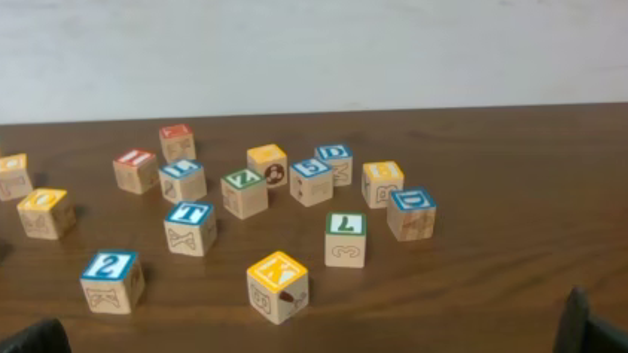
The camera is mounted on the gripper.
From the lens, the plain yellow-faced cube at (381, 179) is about 42.0 centimetres away.
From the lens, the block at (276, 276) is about 31.3 centimetres away.
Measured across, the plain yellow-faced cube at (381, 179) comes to 3.6 centimetres.
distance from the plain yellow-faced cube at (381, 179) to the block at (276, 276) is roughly 15.0 centimetres
